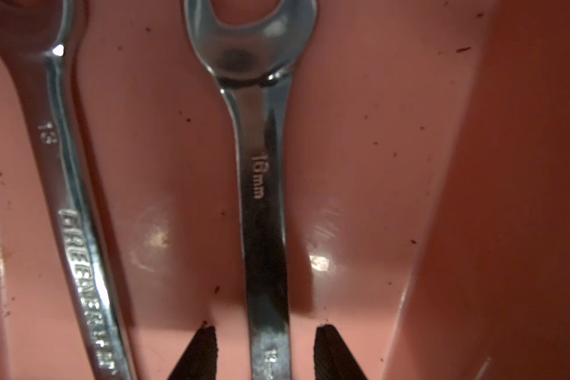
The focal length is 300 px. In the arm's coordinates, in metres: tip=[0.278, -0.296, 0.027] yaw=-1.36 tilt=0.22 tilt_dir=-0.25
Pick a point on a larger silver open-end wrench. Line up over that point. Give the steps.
Larger silver open-end wrench: pixel (36, 34)
Where the gripper would land: (264, 327)
Error right in the image ≈ -0.055 m
Error up in the image ≈ 0.083 m
Image right, in the arm's axes = (cos(yaw), sin(yaw)) = (cos(-1.36), sin(-1.36)) = (0.209, -0.978)
Image up, in the arm's axes = (-sin(yaw), cos(yaw)) = (0.978, 0.209)
Move = error right × image right + error up × image up = -0.055 × (0.209, -0.978) + 0.083 × (0.978, 0.209) = (0.070, 0.071) m
New position = tip + move = (0.278, -0.296) + (0.070, 0.071) = (0.348, -0.225) m
Distance to move = √(0.070² + 0.071²) = 0.100 m
Lined up already (within 0.02 m)? 0.100 ≥ 0.02, so no
